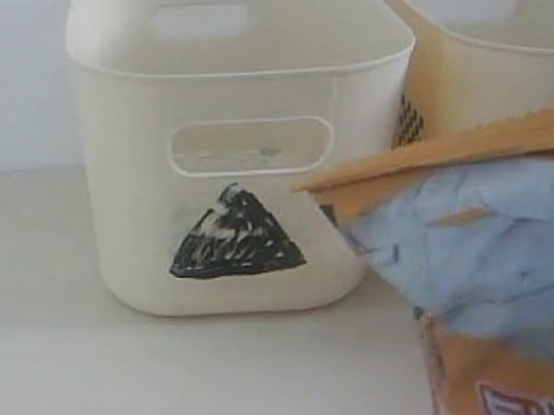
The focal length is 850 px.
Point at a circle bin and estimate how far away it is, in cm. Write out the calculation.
Position in the image: (223, 79)
Edge pixels: (84, 144), (391, 131)
Span in the image = sqrt((391 - 84)^2 + (144 - 131)^2) = 307 px
True span: about 15.6 cm
Distance from the camera = focal length * true span / span in the image = 850 * 15.6 / 307 = 43.2 cm
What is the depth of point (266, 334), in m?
0.477
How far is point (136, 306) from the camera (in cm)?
49.1
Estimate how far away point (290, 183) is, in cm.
43.2
